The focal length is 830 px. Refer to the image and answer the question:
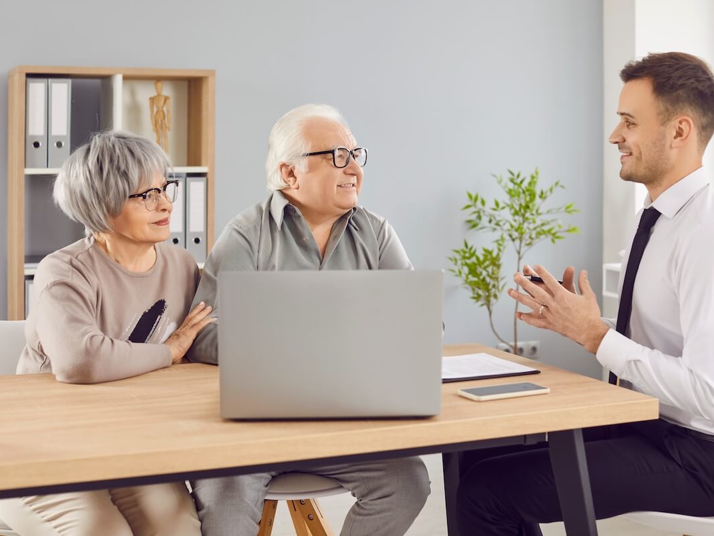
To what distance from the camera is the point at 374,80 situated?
148 inches

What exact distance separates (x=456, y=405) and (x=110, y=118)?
2254mm

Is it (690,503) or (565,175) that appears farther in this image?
(565,175)

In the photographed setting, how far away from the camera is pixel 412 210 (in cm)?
387

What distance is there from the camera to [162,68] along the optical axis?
3.25 meters

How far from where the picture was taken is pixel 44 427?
4.17ft

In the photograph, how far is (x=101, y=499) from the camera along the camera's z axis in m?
1.61

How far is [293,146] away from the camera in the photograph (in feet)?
6.97

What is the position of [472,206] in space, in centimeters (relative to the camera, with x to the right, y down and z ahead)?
(55, -29, 391)

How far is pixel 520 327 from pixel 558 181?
29.3 inches

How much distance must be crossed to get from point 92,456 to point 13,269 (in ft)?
7.24

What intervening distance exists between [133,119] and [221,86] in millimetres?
402

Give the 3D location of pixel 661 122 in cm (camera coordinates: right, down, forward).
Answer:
(69, -33, 186)

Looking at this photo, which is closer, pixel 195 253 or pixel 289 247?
pixel 289 247

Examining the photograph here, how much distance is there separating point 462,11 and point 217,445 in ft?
10.4

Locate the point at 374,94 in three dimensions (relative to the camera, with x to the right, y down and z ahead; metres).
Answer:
(0.08, -0.78, 3.76)

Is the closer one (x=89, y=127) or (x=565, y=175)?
(x=89, y=127)

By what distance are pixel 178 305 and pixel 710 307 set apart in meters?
1.14

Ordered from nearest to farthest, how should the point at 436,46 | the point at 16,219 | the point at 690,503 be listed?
the point at 690,503 → the point at 16,219 → the point at 436,46

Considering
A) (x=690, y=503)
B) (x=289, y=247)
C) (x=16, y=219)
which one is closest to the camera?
(x=690, y=503)

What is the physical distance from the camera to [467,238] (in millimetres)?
3973

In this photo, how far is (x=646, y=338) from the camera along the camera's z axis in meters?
1.82

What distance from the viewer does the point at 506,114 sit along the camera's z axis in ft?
13.1
